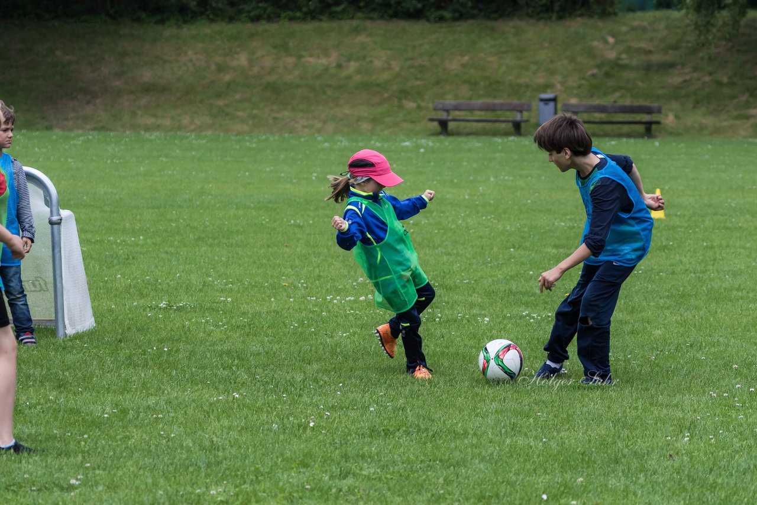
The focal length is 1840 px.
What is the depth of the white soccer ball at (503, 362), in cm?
1260.2
